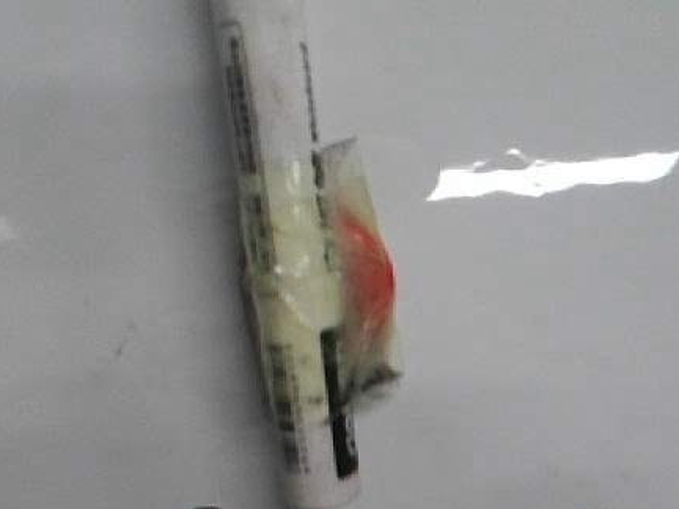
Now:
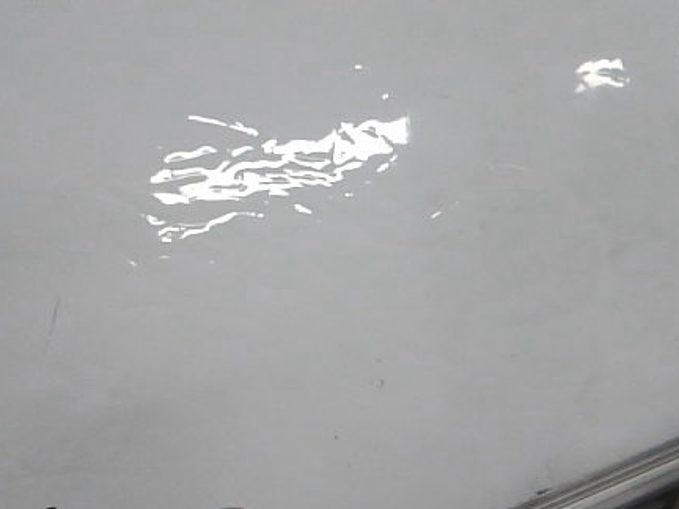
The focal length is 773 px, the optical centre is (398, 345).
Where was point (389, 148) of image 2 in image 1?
out of view
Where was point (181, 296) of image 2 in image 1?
out of view
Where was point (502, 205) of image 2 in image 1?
out of view
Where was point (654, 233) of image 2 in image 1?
out of view
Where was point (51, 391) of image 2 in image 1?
out of view
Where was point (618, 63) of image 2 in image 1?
out of view
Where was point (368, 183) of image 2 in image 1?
out of view
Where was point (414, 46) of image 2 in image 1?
out of view
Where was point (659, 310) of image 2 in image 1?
out of view
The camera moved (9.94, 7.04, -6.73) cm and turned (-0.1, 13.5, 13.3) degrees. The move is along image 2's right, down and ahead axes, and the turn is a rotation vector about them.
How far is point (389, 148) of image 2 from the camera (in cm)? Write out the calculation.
Same point in image 1: out of view, so can't triangulate
Depth ≈ 27.2 cm
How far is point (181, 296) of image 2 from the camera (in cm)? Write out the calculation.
Same point in image 1: out of view, so can't triangulate
Depth ≈ 25.7 cm
